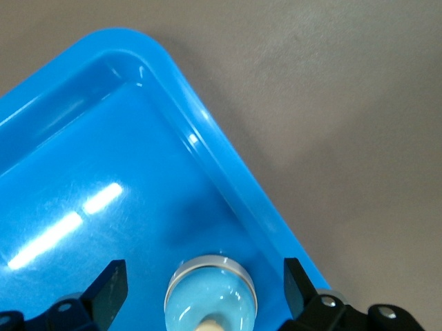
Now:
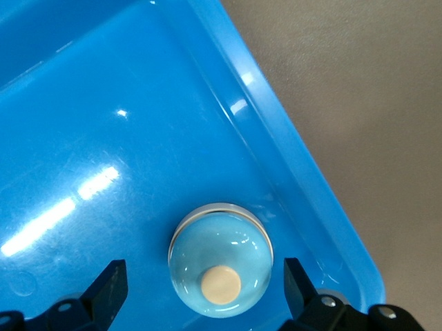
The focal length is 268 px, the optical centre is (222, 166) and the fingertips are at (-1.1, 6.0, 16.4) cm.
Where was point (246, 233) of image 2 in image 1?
[231, 285]
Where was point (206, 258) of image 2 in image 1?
[198, 311]
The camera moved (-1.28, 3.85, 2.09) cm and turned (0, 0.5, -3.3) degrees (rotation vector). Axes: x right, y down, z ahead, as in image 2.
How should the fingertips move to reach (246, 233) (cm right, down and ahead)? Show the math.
Match in image 1: (231, 285)
Lens distortion: small
Corrected for the turn = (231, 285) rotated by (0, -0.5, 3.3) degrees = (222, 285)
Shift in y = 285 − 233 = 52 px
Pixels from centre = 285 − 166 = 119 px
Depth = (focal length × move down − pixels from centre × move ahead) ÷ shift = (268 × 3.85 − 119 × 2.09) ÷ 52 = (1031.8 − 248.71) ÷ 52 = 783.09 ÷ 52 = 15.1 cm
Right of the camera = (x − centre x) × depth ÷ focal length = (246 − 222) × 15.1 ÷ 268 = 1.4 cm
Down from the camera = (y − centre y) × depth ÷ focal length = (233 − 166) × 15.1 ÷ 268 = 3.8 cm
Offset = (right, down, depth) − fingertips = (1.4, 3.8, 15.1) − (-1.1, 6.0, 16.4) = (2.5, -2.2, -1.3) cm
Between the fingers? no
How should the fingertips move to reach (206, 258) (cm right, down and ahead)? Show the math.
Match in image 1: (198, 311)
Lens distortion: small
Corrected for the turn = (198, 311) rotated by (0, -0.5, 3.3) degrees = (187, 309)
Shift in y = 309 − 258 = 51 px
Pixels from centre = 309 − 166 = 143 px
Depth = (focal length × move down − pixels from centre × move ahead) ÷ shift = (268 × 3.85 − 143 × 2.09) ÷ 51 = (1031.8 − 298.87) ÷ 51 = 732.93 ÷ 51 = 14.4 cm
Right of the camera = (x − centre x) × depth ÷ focal length = (206 − 222) × 14.4 ÷ 268 = -0.9 cm
Down from the camera = (y − centre y) × depth ÷ focal length = (258 − 166) × 14.4 ÷ 268 = 4.9 cm
Offset = (right, down, depth) − fingertips = (-0.9, 4.9, 14.4) − (-1.1, 6.0, 16.4) = (0.2, -1.1, -2.0) cm
Between the fingers? maybe
